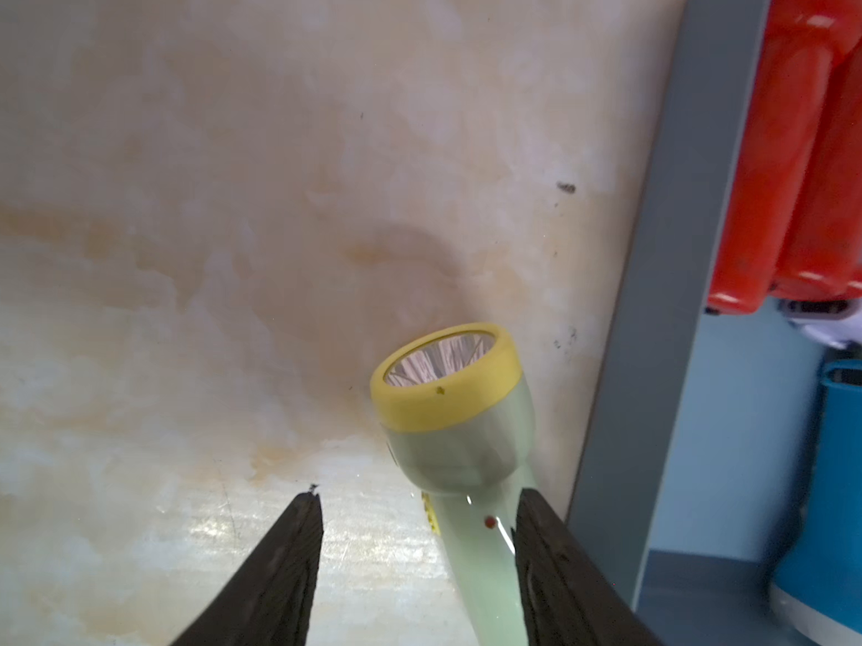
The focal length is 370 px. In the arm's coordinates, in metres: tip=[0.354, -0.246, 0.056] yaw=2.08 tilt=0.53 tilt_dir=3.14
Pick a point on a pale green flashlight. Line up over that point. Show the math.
Pale green flashlight: at (456, 442)
Where the gripper would land: (382, 458)
Offset right in the image: about 0.010 m
Offset up in the image: about 0.018 m
Image right, in the arm's axes = (cos(yaw), sin(yaw)) = (cos(2.08), sin(2.08)) = (-0.487, 0.873)
Image up, in the arm's axes = (-sin(yaw), cos(yaw)) = (-0.873, -0.487)
Move = offset right * image right + offset up * image up = 0.010 * (-0.487, 0.873) + 0.018 * (-0.873, -0.487) = (-0.021, 0.000) m
Target = tip + move = (0.354, -0.246) + (-0.021, 0.000) = (0.333, -0.246) m
Length of the move = sqrt((-0.021)^2 + 0.000^2) = 0.021 m
Lined up already (within 0.02 m)? 0.021 >= 0.02, so no
